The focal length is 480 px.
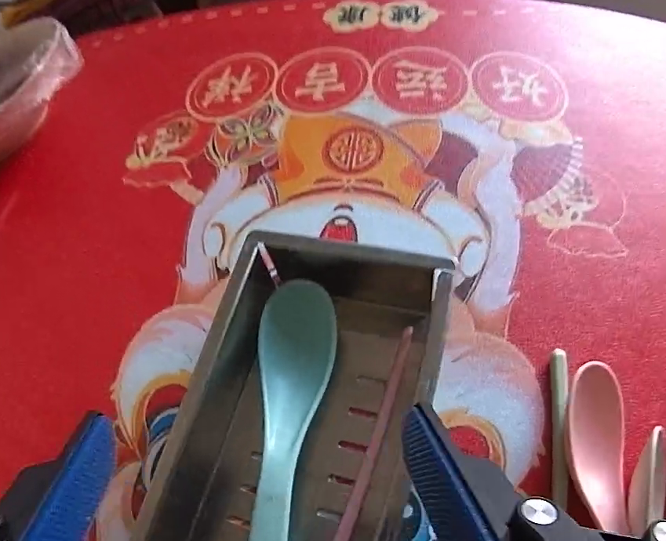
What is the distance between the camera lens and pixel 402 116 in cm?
30.7

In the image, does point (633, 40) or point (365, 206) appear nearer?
point (365, 206)

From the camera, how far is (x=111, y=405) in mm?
229

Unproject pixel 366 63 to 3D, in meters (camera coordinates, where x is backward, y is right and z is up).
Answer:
(-0.344, 0.030, 0.156)

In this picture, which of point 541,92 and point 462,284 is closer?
point 462,284

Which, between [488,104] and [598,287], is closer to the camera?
[598,287]

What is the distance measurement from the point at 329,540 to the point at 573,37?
40.1 centimetres

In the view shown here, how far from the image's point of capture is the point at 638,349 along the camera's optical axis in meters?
0.206

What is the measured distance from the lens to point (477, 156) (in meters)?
0.281

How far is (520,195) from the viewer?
26.2cm

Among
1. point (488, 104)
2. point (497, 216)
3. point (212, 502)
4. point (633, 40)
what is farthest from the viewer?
point (633, 40)

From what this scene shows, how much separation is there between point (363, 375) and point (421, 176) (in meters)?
0.124

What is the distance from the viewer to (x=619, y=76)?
1.008 ft

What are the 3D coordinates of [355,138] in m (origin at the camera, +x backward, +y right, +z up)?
(-0.302, 0.016, 0.084)

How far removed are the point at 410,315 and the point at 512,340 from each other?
0.052 m

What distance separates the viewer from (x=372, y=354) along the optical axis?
22.5 cm

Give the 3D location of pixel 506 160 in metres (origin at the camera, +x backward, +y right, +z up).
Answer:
(-0.277, 0.107, 0.067)

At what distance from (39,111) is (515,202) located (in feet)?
1.297

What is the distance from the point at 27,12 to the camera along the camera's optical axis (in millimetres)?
522

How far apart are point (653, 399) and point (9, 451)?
347 millimetres

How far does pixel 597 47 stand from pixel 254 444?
38.8 cm

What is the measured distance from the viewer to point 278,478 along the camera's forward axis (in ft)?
0.597

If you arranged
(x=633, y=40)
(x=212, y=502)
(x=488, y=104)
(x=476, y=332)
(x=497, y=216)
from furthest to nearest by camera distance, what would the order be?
(x=633, y=40), (x=488, y=104), (x=497, y=216), (x=476, y=332), (x=212, y=502)
